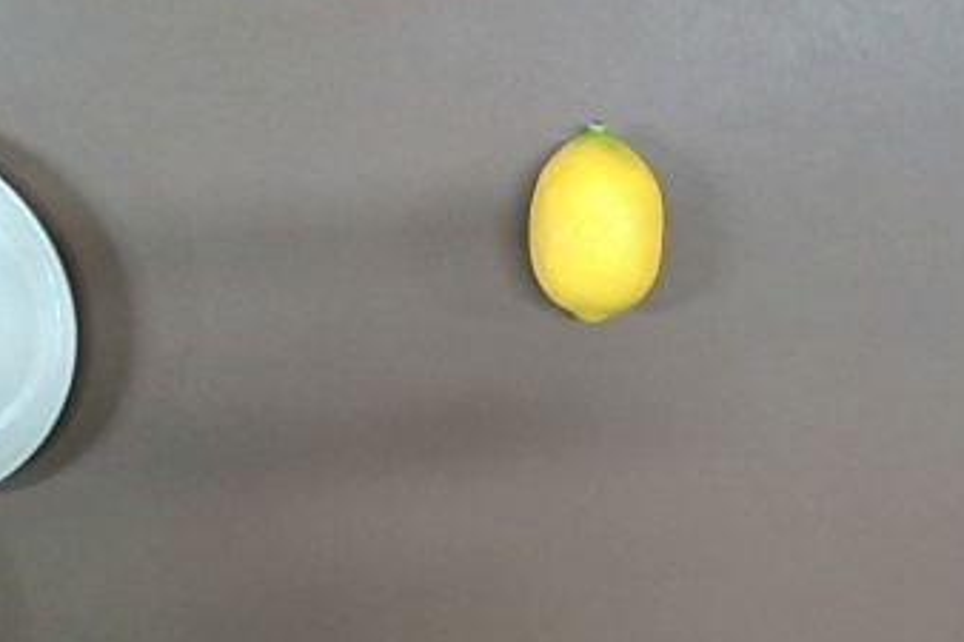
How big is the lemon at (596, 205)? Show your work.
True span: about 9.2 cm
Edges: (596, 121), (596, 321)
Span in the image = 321 - 121 = 200 px
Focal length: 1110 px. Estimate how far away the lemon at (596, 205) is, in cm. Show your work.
Distance from the camera = focal length * true span / span in the image = 1110 * 9.2 / 200 = 51.1 cm
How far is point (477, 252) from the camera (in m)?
0.554
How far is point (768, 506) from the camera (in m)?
0.581
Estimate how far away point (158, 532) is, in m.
0.581
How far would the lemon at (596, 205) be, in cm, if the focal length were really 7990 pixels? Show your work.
Distance from the camera = focal length * true span / span in the image = 7990 * 9.2 / 200 = 367.5 cm
